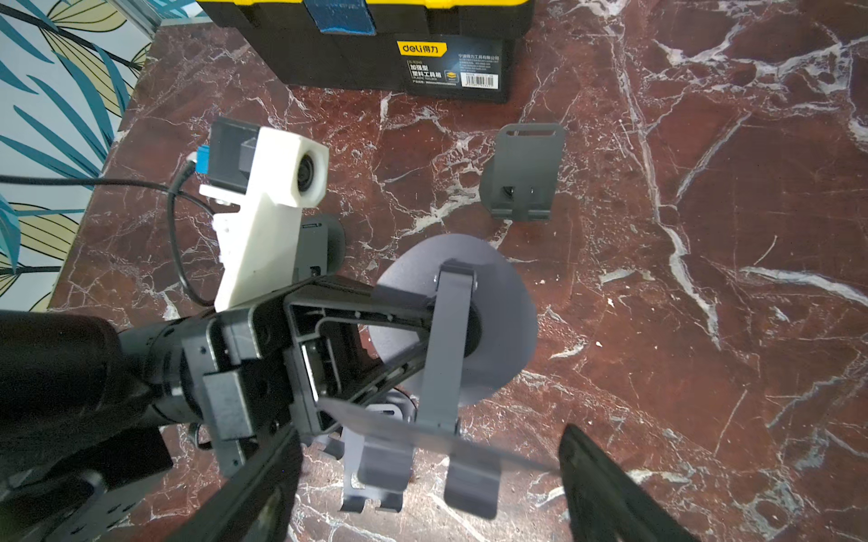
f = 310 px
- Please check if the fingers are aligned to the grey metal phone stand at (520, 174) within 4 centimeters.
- No.
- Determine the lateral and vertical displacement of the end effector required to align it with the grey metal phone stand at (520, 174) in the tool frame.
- 8.6 centimeters right, 3.3 centimeters up.
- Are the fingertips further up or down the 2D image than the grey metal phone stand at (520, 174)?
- Down.
